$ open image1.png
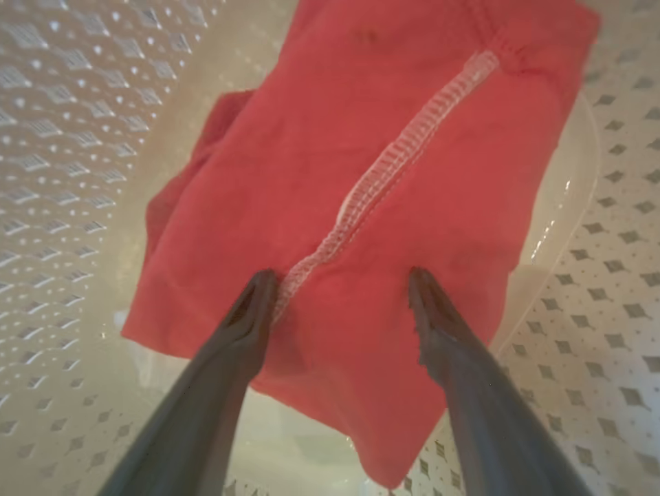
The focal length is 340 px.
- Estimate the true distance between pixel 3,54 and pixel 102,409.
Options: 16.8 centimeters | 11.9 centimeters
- 16.8 centimeters
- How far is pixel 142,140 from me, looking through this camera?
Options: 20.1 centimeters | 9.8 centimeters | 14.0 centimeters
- 14.0 centimeters
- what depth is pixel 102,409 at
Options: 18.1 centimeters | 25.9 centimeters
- 18.1 centimeters
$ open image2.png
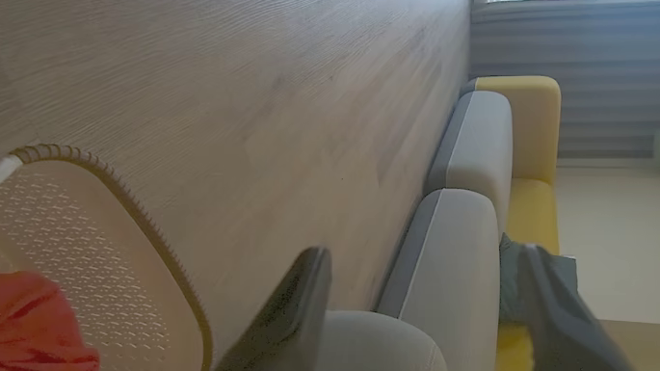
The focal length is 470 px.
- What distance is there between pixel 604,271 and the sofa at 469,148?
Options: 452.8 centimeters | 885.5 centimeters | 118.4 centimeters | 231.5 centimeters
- 118.4 centimeters
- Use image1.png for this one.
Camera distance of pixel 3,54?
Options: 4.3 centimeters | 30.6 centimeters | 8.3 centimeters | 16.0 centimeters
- 8.3 centimeters
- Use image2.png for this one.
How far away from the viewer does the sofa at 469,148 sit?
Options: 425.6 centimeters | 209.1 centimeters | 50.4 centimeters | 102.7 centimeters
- 209.1 centimeters
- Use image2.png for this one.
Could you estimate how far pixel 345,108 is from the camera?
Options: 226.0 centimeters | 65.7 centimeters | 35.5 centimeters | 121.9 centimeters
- 121.9 centimeters
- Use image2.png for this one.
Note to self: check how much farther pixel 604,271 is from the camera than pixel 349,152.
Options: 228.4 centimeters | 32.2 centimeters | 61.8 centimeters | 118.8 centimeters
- 118.8 centimeters
